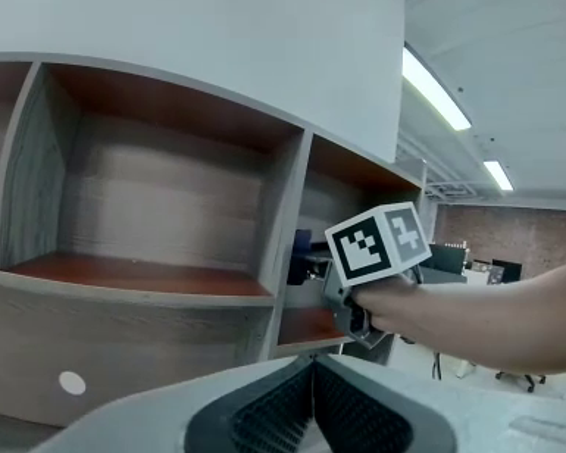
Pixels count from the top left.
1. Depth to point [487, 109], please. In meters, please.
1.747
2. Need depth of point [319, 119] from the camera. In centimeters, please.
42.8
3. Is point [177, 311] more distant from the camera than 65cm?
no
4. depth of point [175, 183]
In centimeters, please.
32.5
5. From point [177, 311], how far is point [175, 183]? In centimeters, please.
19.9
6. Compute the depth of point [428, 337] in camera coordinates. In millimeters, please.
181
